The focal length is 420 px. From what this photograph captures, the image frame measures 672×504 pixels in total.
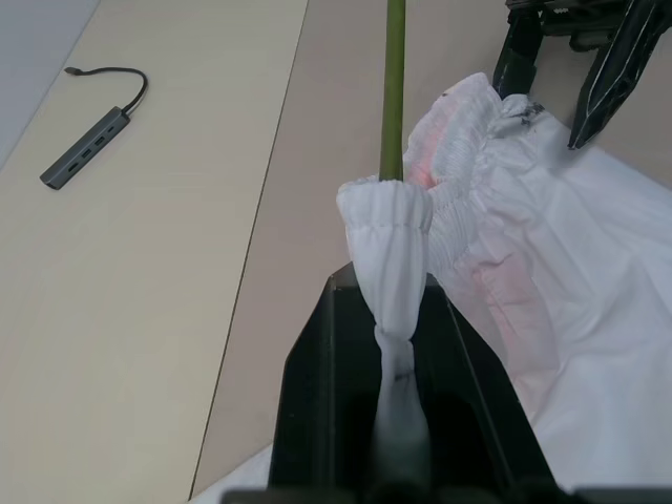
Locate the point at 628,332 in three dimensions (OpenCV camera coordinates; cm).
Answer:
(14.5, 3.9, 20.0)

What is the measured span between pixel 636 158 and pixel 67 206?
0.50 m

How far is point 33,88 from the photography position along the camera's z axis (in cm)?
51.2

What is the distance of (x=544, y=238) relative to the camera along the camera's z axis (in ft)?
0.74

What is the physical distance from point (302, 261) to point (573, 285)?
0.17 meters

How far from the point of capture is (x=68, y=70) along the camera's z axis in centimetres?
55.5

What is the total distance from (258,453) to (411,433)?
19.7 cm

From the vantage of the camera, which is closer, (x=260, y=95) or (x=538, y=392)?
(x=538, y=392)

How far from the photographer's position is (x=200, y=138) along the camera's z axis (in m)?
0.41

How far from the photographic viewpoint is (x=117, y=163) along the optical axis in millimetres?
436

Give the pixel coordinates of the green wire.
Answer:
[394,85]

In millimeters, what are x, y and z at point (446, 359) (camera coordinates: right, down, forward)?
(17, 16, 62)

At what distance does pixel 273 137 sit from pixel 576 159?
0.796ft

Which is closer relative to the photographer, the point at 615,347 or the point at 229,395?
the point at 615,347

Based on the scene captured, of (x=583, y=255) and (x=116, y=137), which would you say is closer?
(x=583, y=255)

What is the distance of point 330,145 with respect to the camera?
1.101 ft

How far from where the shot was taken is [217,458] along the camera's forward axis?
0.24 meters

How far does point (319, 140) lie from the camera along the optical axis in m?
0.34
